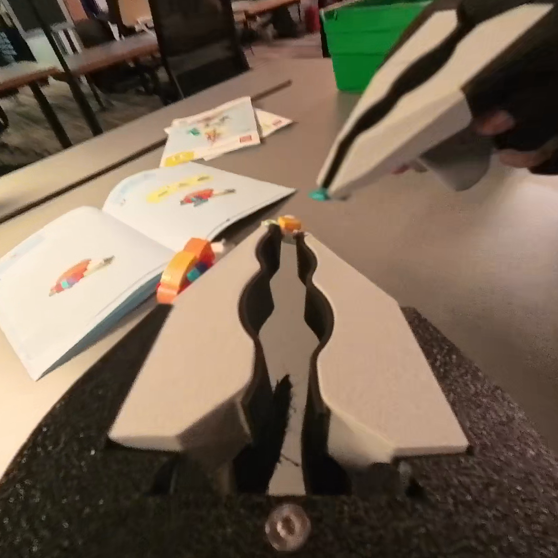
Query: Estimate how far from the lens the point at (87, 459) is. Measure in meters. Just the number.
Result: 0.062
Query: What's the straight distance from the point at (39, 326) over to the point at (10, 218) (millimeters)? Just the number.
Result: 250
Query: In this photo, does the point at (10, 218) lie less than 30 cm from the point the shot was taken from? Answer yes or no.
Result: no
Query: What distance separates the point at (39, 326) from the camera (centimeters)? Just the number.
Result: 26.4
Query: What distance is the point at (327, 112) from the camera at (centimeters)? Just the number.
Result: 48.6
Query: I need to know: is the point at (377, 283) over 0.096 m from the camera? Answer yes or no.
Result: yes
